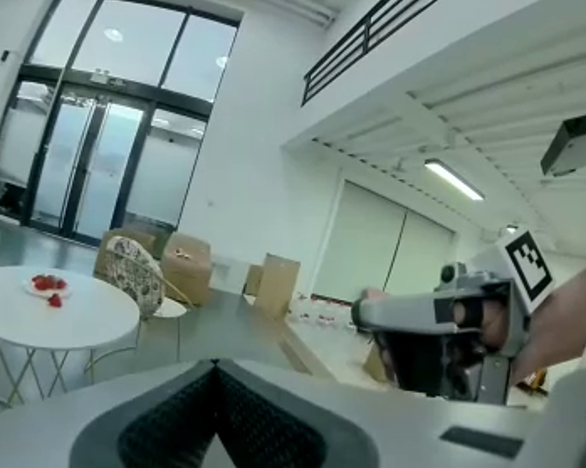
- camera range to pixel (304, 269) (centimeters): 427
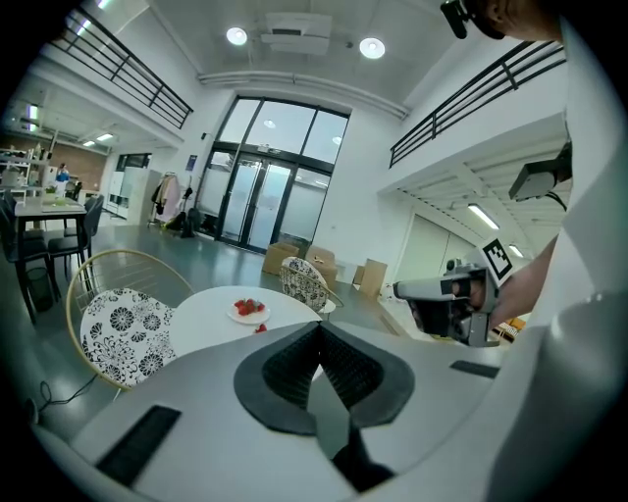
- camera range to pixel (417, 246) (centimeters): 368
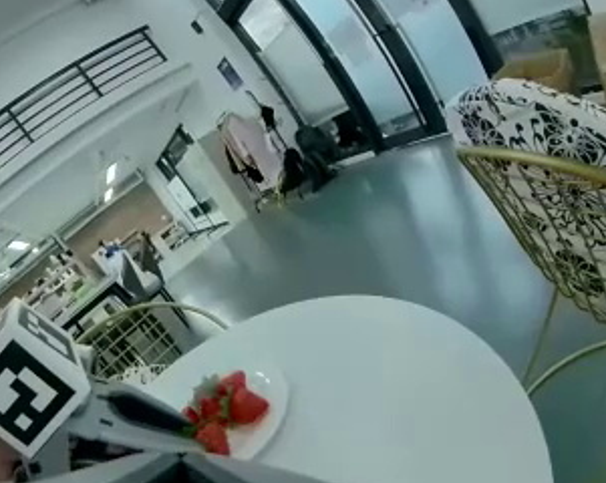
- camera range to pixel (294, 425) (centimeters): 25
